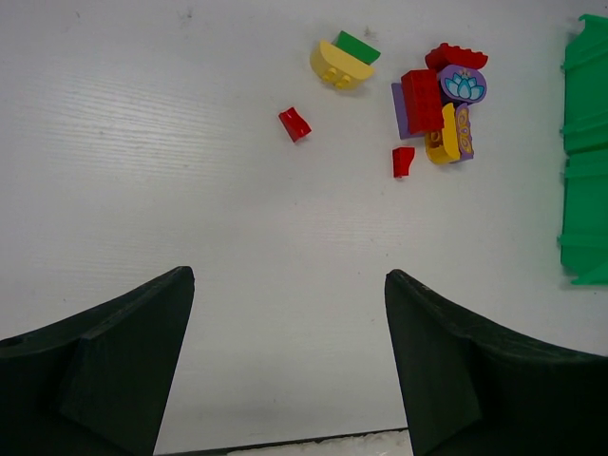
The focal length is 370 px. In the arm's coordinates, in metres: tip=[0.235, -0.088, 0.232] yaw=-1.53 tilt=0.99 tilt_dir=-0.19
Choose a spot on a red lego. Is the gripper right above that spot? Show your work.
Red lego: at (294, 123)
Where the gripper would land: (220, 264)
Error right in the picture ≈ 0.068 m
Error up in the picture ≈ 0.138 m
Picture right, in the arm's axes = (cos(yaw), sin(yaw)) = (cos(-1.53), sin(-1.53)) = (0.041, -0.999)
Picture up, in the arm's axes = (-sin(yaw), cos(yaw)) = (0.999, 0.041)
Move = error right × picture right + error up × picture up = 0.068 × (0.041, -0.999) + 0.138 × (0.999, 0.041) = (0.141, -0.062) m
New position = tip + move = (0.235, -0.088) + (0.141, -0.062) = (0.376, -0.150) m
Length of the move = √(0.141² + (-0.062)²) = 0.154 m
Lined up (within 0.02 m)? 0.154 ≥ 0.02, so no
